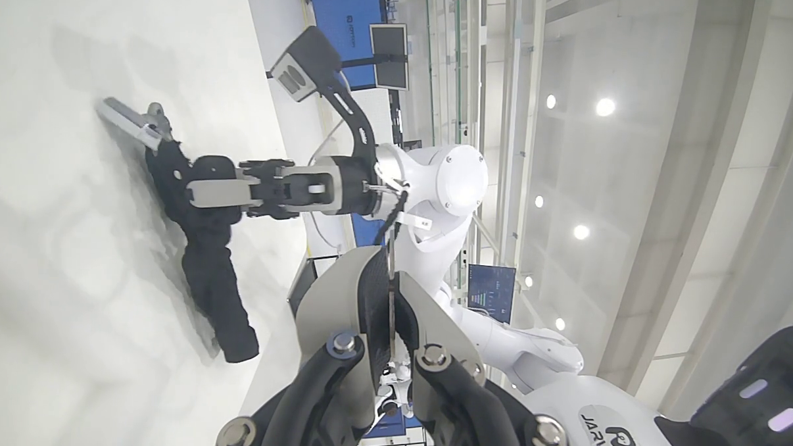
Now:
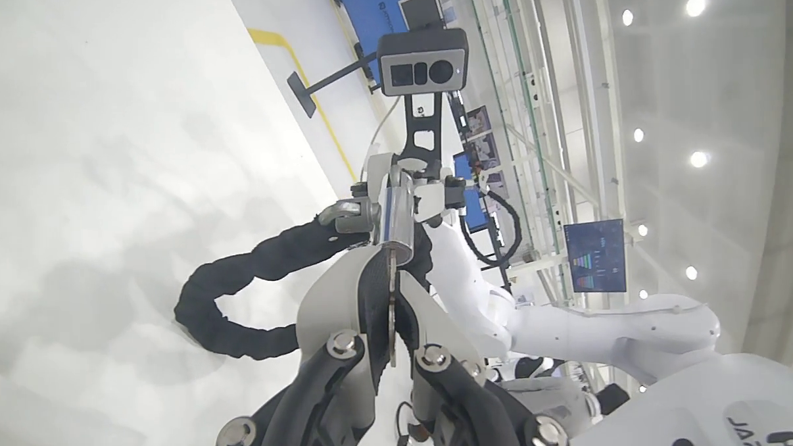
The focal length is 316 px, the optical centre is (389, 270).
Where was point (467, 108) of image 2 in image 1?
[404, 138]
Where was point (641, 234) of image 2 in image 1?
[527, 284]
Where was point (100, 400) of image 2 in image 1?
[104, 337]
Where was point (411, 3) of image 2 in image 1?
[381, 31]
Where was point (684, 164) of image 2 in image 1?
[569, 233]
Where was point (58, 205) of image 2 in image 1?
[93, 144]
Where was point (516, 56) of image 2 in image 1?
[456, 105]
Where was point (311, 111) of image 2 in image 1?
hidden
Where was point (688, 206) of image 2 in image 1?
[566, 267]
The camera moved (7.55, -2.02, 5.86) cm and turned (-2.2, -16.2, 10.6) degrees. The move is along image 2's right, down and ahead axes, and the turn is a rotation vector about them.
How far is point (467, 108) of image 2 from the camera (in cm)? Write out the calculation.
In image 1: (404, 138)
Lens distortion: small
Corrected for the turn = (404, 138) rotated by (2.2, 16.2, -10.6) degrees = (470, 108)
Shift in x = 470 - 467 = 3 px, too small to triangulate
Depth ≈ 504.7 cm
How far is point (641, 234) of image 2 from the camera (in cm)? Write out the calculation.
In image 1: (527, 284)
Lens distortion: too large to triangulate
Depth ≈ 452.6 cm
